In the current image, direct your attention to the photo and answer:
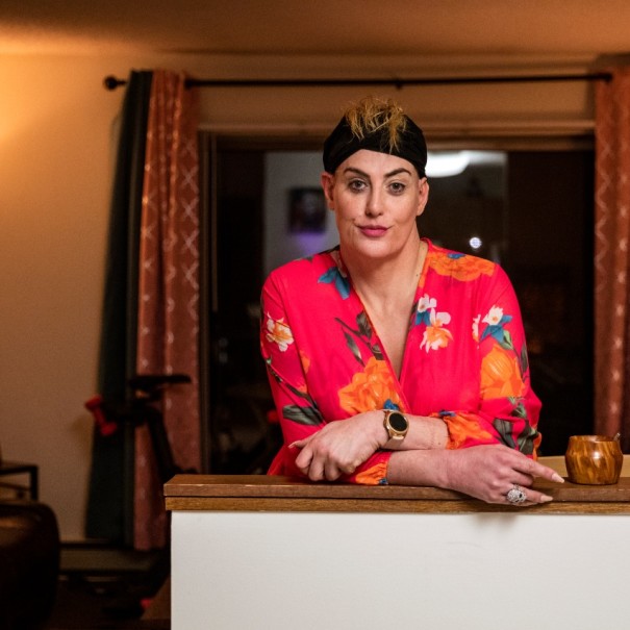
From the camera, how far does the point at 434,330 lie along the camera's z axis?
1491 mm

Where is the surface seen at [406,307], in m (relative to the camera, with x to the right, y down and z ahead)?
(0.15, -0.01, 1.55)

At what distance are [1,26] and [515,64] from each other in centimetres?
248

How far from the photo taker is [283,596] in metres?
1.19

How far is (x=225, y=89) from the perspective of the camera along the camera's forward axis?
4836 millimetres

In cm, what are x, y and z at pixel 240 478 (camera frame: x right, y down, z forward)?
(-10, 21, 126)

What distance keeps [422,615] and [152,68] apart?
13.4ft

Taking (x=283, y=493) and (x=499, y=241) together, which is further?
(x=499, y=241)

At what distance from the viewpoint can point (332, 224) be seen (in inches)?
196

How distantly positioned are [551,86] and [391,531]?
4.05 m

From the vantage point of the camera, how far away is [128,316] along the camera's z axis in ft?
15.3

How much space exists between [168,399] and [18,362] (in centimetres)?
84

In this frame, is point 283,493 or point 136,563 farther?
point 136,563

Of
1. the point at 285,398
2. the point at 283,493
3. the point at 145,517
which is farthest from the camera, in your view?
the point at 145,517

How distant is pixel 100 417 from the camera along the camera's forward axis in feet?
14.5

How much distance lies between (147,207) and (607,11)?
7.34 feet

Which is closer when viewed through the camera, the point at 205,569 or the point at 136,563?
the point at 205,569

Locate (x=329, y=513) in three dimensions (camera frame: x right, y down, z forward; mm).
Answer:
(18, 247, 1192)

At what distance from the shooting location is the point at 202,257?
4863mm

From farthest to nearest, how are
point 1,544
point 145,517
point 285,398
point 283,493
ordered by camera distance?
point 145,517 > point 1,544 > point 285,398 > point 283,493

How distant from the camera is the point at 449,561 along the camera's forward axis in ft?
3.87

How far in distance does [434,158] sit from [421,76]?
42cm

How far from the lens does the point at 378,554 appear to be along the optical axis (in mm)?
1188
